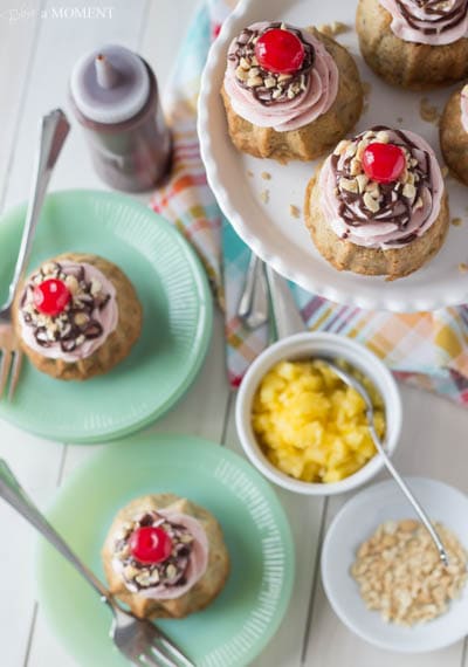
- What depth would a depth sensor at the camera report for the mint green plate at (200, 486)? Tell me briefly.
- The camera is 105.1 centimetres from the mint green plate at (200, 486).
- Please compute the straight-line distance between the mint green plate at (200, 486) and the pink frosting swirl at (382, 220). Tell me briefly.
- About 26.2 centimetres apart.
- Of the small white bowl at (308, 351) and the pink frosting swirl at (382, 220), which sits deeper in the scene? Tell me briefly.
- The more distant is the small white bowl.
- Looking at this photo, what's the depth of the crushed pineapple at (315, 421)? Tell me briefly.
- I'd say 101.8 centimetres.
